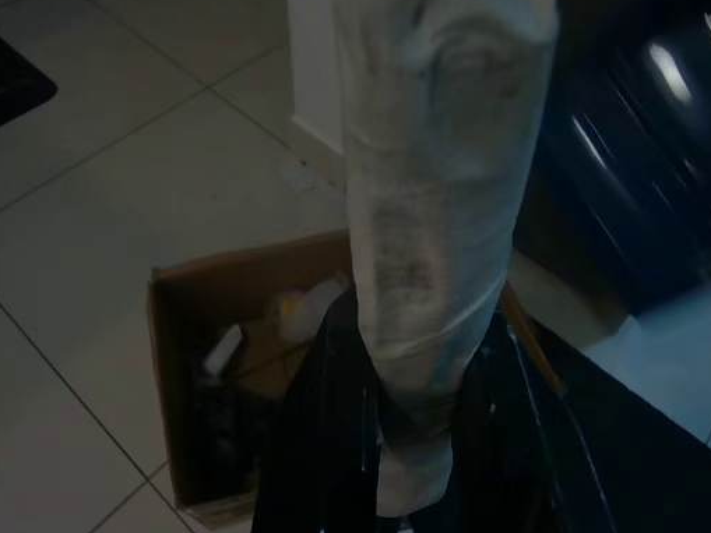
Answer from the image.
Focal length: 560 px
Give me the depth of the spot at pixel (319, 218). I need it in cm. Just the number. 91.0
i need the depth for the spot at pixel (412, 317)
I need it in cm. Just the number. 6.8
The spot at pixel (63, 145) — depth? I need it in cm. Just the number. 94.8
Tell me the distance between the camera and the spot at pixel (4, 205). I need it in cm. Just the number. 88.8
